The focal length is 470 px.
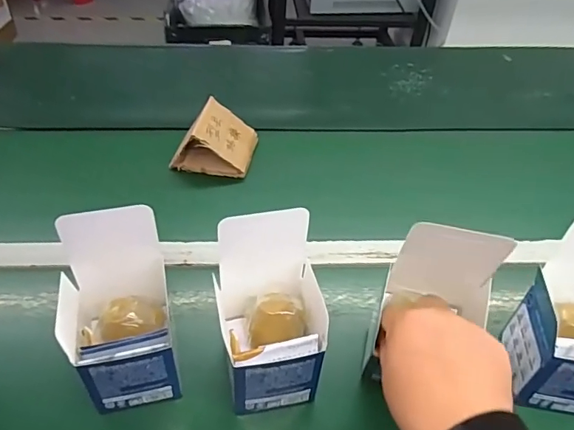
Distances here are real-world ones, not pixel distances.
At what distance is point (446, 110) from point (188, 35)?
152.5 centimetres

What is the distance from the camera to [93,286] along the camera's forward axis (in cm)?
43.8

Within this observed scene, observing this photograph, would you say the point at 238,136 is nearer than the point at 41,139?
Yes

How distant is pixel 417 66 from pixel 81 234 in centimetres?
78.8

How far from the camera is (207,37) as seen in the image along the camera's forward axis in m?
2.081

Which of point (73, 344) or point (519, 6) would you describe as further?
point (519, 6)

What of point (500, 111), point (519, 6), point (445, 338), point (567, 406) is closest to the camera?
point (445, 338)

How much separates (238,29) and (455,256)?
188.1 cm

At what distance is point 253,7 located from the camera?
245.9cm

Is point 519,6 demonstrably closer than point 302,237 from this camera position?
No

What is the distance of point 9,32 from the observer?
2.173 meters

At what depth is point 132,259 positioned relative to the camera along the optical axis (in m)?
0.421

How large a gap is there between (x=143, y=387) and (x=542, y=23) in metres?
2.307

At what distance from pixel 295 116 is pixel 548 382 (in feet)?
1.937

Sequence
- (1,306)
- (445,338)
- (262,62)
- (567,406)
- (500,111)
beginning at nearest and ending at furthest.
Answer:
1. (445,338)
2. (567,406)
3. (1,306)
4. (500,111)
5. (262,62)

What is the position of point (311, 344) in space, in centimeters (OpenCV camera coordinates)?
(2.0, 11.3, 41.2)

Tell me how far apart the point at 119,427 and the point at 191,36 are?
1875mm

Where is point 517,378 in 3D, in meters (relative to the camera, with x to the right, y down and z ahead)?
(0.227, 0.162, 0.482)

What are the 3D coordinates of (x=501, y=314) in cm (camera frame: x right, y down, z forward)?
(24.3, 11.4, 55.6)

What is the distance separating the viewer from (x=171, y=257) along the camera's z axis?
576 mm

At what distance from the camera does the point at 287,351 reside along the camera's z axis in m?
0.405

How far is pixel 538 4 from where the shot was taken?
80.96 inches

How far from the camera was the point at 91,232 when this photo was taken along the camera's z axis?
0.398 meters
